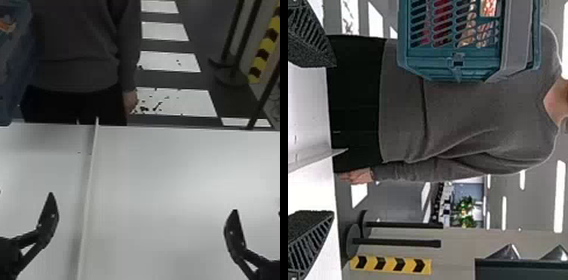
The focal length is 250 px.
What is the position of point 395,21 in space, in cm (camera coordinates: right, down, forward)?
(-53.5, -197.5, 419.3)

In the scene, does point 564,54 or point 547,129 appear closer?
point 547,129

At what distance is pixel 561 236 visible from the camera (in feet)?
9.347

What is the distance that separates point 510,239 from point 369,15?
3029 mm

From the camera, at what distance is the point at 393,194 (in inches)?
160.25

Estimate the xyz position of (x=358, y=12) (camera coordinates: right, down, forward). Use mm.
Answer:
(-728, -1342, 2635)

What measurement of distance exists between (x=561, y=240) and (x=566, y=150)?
157.8cm

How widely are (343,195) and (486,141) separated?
6.453 ft

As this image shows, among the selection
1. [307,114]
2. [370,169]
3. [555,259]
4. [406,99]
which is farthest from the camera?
[555,259]

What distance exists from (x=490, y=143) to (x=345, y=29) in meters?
2.179

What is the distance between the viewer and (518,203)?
6650 millimetres

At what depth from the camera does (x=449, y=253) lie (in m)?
2.558

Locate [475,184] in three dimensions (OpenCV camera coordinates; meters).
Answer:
(2.618, 2.497, 14.061)

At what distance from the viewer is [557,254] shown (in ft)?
5.738

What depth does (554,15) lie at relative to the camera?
4.260 meters

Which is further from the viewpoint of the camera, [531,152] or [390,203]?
[390,203]

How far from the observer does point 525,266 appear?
63.21 inches

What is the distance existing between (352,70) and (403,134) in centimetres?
23.3

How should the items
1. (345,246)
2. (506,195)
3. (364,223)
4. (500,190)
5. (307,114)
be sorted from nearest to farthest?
(307,114) < (345,246) < (364,223) < (506,195) < (500,190)

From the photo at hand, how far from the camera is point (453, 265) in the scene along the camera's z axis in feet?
7.714

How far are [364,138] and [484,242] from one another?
2476 mm

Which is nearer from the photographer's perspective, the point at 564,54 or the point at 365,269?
the point at 365,269

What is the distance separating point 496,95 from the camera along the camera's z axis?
66.7 centimetres
